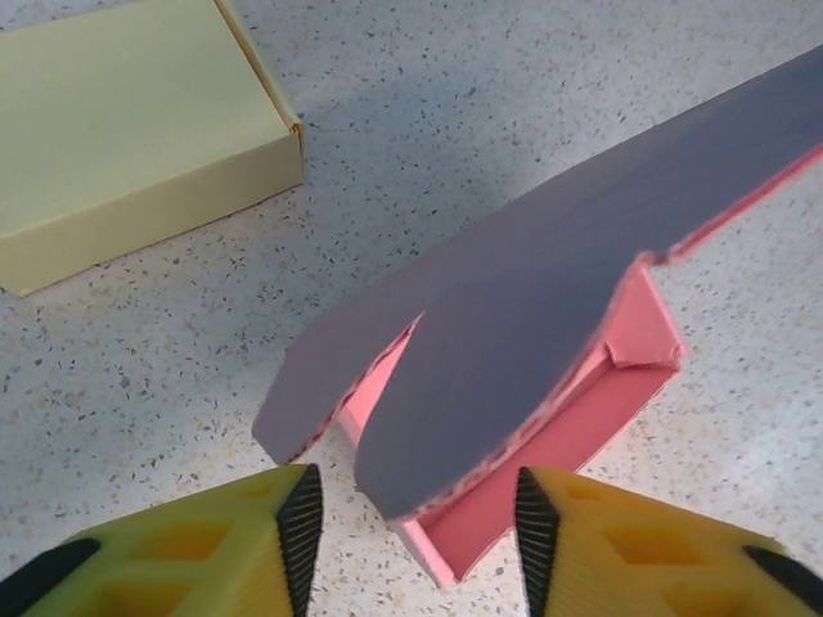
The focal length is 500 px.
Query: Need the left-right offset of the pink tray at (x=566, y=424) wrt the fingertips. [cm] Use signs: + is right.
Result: 7.2
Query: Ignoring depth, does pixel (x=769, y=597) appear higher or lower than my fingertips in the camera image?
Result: lower
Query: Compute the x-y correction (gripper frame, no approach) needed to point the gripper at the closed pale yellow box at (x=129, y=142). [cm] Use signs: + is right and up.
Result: (-13.0, 3.8)
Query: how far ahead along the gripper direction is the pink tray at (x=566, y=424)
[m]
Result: 0.125
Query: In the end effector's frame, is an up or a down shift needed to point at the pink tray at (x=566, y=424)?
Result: down
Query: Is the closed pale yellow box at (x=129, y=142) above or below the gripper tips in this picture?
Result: above
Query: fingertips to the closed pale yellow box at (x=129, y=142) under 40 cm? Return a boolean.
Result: true
